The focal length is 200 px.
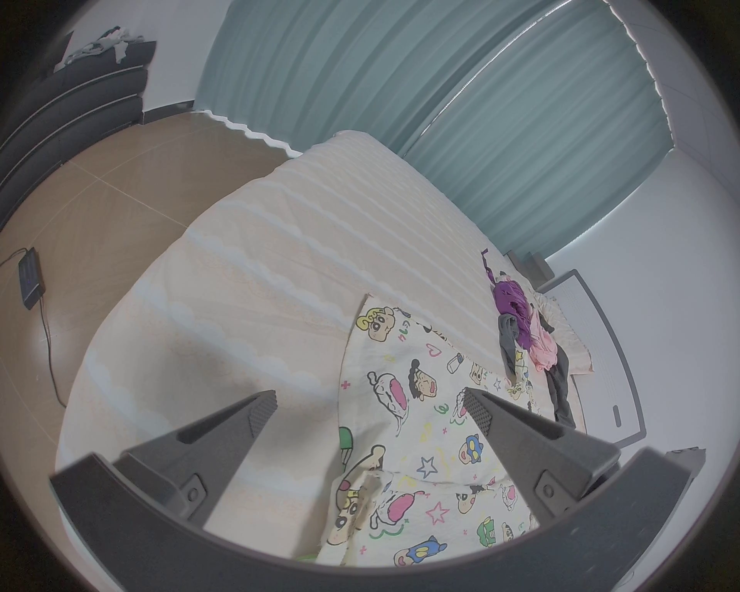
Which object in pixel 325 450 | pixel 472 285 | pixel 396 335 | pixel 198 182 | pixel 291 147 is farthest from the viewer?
pixel 291 147

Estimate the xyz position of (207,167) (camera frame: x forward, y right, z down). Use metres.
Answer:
(0.717, -0.811, -0.645)

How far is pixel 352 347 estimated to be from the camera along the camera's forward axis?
19.6 cm

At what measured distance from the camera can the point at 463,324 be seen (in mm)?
354

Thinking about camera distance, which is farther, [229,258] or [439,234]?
[439,234]

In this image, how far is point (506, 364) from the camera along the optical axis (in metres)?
0.39

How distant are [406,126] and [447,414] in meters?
1.47

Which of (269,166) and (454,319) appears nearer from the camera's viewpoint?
(454,319)

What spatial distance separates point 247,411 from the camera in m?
0.07

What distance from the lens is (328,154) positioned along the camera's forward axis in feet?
1.42

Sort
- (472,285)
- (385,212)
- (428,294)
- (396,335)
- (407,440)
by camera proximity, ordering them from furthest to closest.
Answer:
1. (472,285)
2. (385,212)
3. (428,294)
4. (396,335)
5. (407,440)

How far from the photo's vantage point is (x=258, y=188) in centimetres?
24.0

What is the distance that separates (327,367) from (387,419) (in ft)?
0.23

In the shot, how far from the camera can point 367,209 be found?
14.61 inches

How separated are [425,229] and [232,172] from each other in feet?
3.32

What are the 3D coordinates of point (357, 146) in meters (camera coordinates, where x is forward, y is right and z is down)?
(0.620, -0.045, -0.541)

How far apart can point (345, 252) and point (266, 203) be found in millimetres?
125

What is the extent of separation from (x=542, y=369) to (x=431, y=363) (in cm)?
61.6

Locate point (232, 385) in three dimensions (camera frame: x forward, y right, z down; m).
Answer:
(0.118, -0.097, 0.063)

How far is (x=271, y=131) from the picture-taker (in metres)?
1.07

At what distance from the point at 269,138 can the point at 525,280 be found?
88.11 inches

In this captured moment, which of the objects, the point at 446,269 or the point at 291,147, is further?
the point at 291,147

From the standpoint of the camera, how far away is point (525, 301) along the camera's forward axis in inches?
22.48
